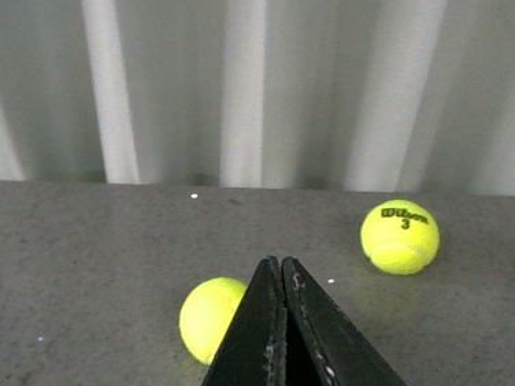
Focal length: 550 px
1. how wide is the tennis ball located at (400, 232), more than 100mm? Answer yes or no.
no
